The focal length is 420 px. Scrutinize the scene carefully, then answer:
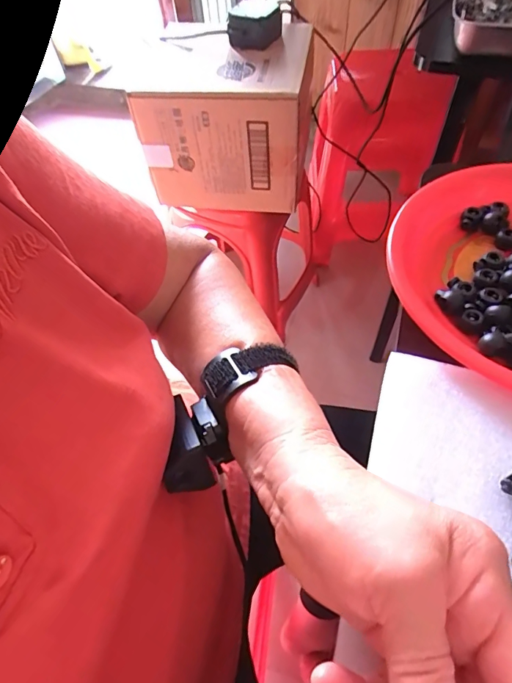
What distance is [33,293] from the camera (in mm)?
205

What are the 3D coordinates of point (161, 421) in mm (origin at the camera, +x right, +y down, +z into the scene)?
(-53, 45, 238)

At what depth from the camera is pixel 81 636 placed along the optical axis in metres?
0.183

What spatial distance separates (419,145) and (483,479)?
41.46 inches

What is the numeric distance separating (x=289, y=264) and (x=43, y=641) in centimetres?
119.5

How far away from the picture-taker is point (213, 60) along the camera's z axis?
1.652 m

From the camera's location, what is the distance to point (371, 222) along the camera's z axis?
1135 mm

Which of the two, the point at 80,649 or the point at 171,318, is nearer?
the point at 80,649

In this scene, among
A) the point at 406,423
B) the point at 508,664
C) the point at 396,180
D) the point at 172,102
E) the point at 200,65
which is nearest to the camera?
the point at 508,664

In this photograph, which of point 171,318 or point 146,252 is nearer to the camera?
point 146,252

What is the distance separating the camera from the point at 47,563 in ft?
0.584

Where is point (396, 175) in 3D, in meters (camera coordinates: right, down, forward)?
(0.442, -0.521, 1.337)

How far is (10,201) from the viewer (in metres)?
0.198

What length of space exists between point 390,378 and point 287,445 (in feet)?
0.358

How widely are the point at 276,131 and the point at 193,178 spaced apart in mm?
187

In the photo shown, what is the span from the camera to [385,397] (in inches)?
11.13

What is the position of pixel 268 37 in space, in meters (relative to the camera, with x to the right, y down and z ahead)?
(0.022, -0.544, 0.760)

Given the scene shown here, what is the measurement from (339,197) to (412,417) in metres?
0.972

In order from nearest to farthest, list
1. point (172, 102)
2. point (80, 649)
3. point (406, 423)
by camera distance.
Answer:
point (80, 649), point (406, 423), point (172, 102)

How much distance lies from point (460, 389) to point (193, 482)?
0.180 m

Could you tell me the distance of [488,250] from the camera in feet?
1.120

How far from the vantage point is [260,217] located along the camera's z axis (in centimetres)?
87.7
